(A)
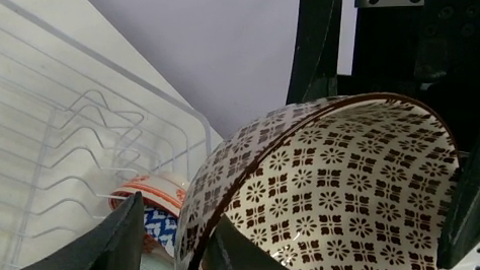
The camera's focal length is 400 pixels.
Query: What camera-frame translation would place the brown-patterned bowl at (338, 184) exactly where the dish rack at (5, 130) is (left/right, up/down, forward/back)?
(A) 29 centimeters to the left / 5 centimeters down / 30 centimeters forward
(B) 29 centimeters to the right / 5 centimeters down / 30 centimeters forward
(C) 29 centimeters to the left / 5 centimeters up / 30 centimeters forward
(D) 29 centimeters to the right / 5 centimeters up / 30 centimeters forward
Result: C
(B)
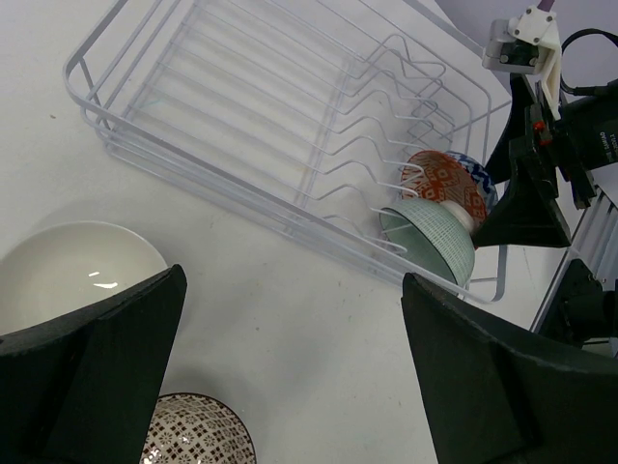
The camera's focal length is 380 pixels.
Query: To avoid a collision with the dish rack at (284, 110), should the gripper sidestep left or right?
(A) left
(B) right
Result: B
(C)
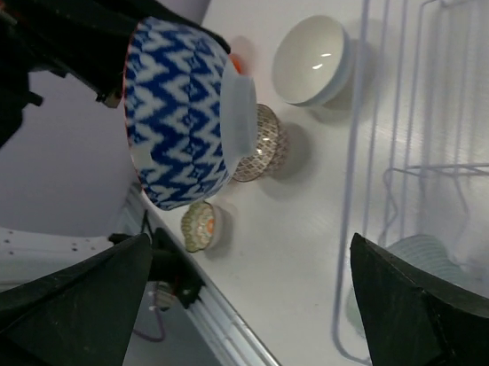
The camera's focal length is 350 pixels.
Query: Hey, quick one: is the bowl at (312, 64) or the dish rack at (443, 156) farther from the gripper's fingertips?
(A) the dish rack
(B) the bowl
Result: B
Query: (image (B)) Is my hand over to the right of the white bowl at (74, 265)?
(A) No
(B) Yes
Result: B
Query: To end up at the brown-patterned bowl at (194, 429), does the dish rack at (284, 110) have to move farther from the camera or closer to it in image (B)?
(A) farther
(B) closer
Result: B
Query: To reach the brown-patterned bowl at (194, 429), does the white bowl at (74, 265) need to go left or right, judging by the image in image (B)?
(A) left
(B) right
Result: B
